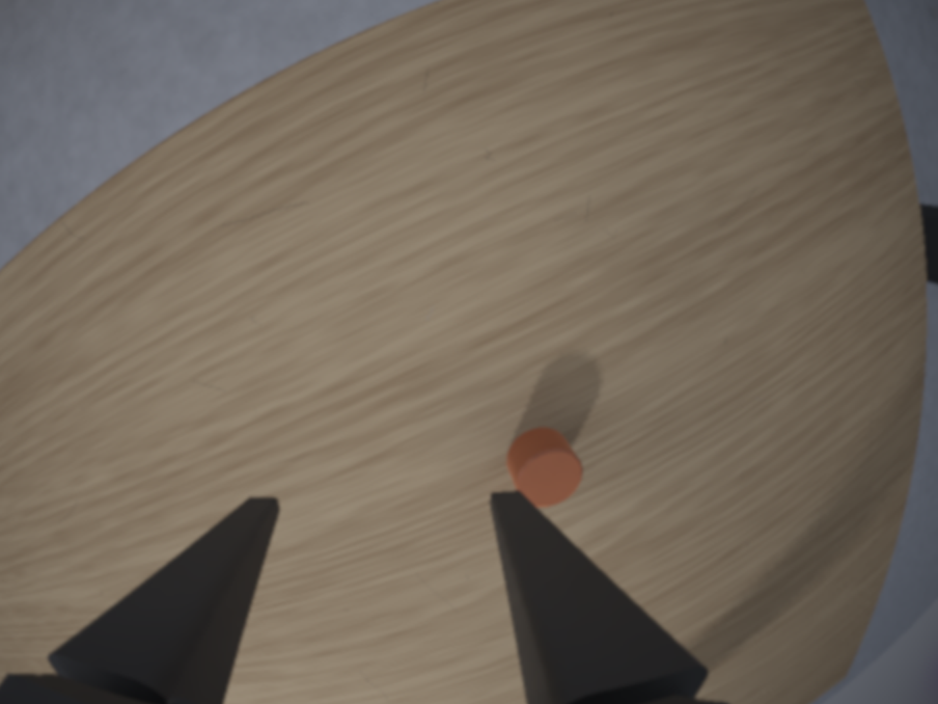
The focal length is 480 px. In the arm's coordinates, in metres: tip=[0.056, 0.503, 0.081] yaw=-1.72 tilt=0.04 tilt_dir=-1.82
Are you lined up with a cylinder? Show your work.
Cylinder: at (543, 467)
Spot straight below the gripper: (386, 372)
Gap right in the picture: about 0.061 m
Gap up in the picture: about -0.037 m
Picture right, in the arm's axes = (cos(yaw), sin(yaw)) = (cos(-1.72), sin(-1.72)) = (-0.149, -0.989)
Picture up, in the arm's axes = (-sin(yaw), cos(yaw)) = (0.989, -0.149)
Move = gap right * picture right + gap up * picture up = 0.061 * (-0.149, -0.989) + (-0.037) * (0.989, -0.149) = (-0.046, -0.055) m
New position = tip + move = (0.056, 0.503) + (-0.046, -0.055) = (0.010, 0.448) m
Distance to move = sqrt((-0.046)^2 + (-0.055)^2) = 0.072 m
Lined up (within 0.02 m)? 0.072 >= 0.02, so no
